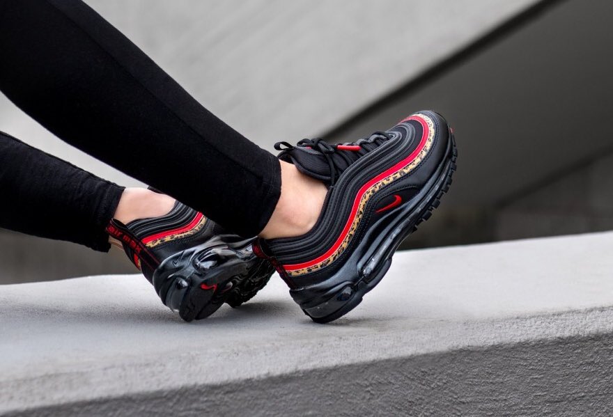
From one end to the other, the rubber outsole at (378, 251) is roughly 26.4 centimeters.
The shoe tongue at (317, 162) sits 118.3 centimeters from the camera.
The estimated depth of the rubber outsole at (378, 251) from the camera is 115.7 centimeters.
